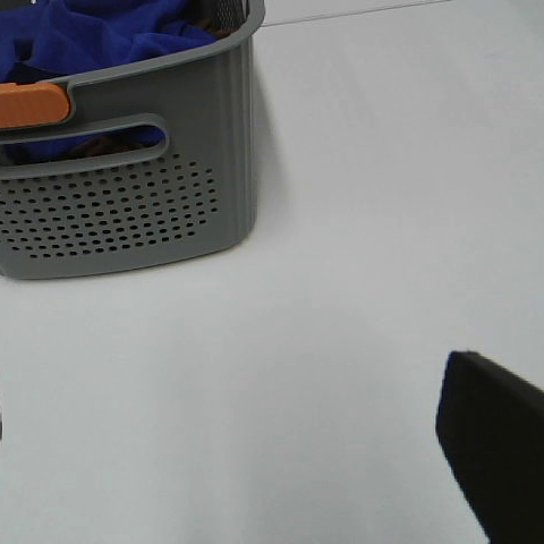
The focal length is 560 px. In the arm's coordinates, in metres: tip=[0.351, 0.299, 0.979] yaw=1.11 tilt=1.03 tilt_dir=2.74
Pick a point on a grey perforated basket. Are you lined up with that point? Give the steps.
Grey perforated basket: at (119, 203)
Going straight down, the gripper lands: below the image
Gap right in the image ~ -0.082 m
Gap up in the image ~ 0.215 m
Image right, in the arm's axes = (cos(yaw), sin(yaw)) = (cos(1.11), sin(1.11)) = (0.445, 0.896)
Image up, in the arm's axes = (-sin(yaw), cos(yaw)) = (-0.896, 0.445)
Move = gap right * image right + gap up * image up = -0.082 * (0.445, 0.896) + 0.215 * (-0.896, 0.445) = (-0.229, 0.022) m
New position = tip + move = (0.351, 0.299) + (-0.229, 0.022) = (0.122, 0.321) m
Distance to move = sqrt((-0.229)**2 + 0.022**2) = 0.230 m
Lined up (within 0.02 m)? 0.230 >= 0.02, so no
